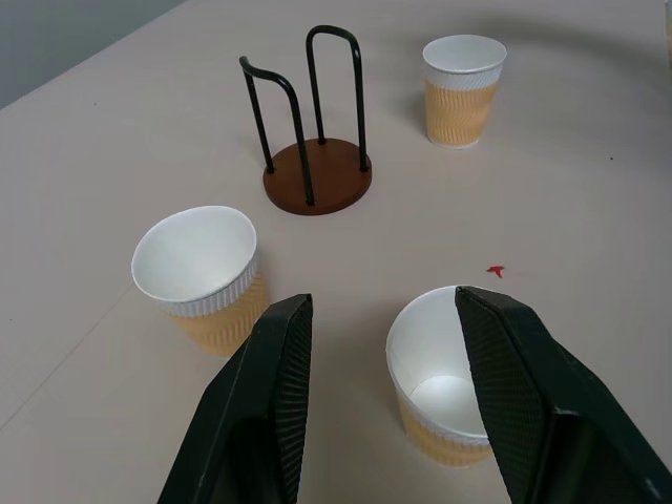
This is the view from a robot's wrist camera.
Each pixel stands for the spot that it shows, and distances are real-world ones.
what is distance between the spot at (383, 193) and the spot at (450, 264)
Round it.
Around 9 cm.
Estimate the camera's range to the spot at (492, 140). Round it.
Roughly 39 cm from the viewpoint.
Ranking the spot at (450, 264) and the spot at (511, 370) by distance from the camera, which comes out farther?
That would be the spot at (450, 264).
